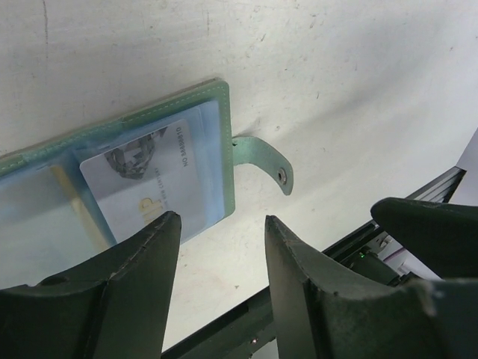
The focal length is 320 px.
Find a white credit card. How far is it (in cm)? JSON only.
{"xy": [142, 176], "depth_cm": 17.0}
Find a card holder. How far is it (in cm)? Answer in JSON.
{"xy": [23, 215], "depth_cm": 14.6}
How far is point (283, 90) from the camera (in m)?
0.20
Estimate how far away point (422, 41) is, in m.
0.27
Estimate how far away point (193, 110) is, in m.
0.17
